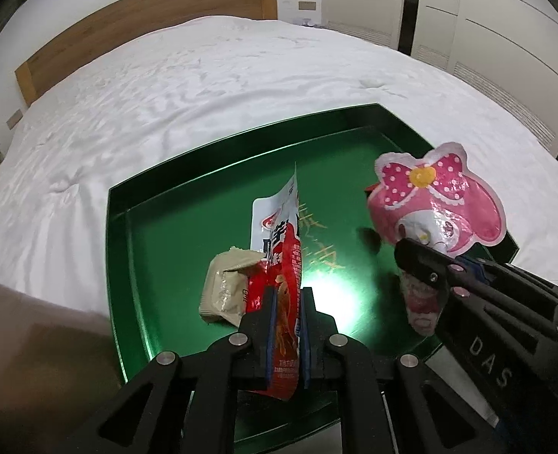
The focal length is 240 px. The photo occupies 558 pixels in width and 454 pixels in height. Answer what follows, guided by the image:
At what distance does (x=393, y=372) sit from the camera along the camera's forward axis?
60 millimetres

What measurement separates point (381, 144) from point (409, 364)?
0.234 metres

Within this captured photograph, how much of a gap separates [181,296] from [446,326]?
0.156 metres

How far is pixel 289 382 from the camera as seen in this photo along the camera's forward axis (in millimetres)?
94

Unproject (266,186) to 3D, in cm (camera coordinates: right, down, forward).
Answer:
(-1.0, -3.5, 20.1)

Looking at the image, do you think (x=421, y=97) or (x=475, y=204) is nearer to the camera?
(x=475, y=204)

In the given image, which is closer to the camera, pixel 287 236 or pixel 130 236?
pixel 287 236

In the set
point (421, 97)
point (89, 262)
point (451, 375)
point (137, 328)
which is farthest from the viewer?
point (421, 97)

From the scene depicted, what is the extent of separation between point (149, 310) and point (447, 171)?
8.72 inches

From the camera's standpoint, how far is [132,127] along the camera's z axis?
27.5 centimetres

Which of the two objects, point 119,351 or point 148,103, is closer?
point 119,351

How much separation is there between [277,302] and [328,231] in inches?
3.26

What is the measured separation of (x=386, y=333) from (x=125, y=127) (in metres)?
0.406

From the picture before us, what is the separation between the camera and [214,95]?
0.310 meters

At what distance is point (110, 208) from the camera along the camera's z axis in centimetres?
16.4

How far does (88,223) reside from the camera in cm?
17.5

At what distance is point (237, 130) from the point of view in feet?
0.795

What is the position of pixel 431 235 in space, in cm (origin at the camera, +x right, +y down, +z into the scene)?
(8.5, 0.4, 11.1)

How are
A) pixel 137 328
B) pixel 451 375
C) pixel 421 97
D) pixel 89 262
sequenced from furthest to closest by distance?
pixel 421 97 > pixel 89 262 > pixel 137 328 > pixel 451 375

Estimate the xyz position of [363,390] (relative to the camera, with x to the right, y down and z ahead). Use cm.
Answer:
(2.4, 4.6, 5.1)

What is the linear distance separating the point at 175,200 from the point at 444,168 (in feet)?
0.697

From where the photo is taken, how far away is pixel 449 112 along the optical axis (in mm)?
285

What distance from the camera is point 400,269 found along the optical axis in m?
0.130
